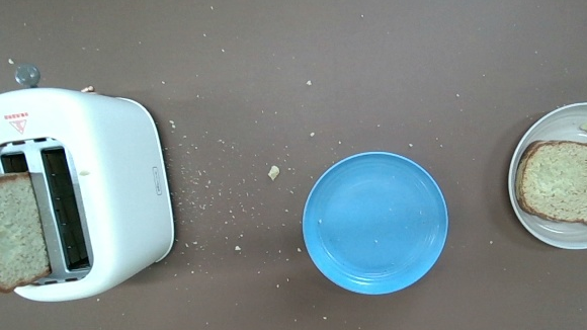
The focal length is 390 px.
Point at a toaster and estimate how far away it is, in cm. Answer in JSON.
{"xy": [88, 149], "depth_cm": 38.9}
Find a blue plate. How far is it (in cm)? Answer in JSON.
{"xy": [374, 225], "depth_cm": 55.1}
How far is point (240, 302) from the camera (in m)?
0.575
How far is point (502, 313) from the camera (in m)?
0.571
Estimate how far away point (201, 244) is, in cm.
56.4
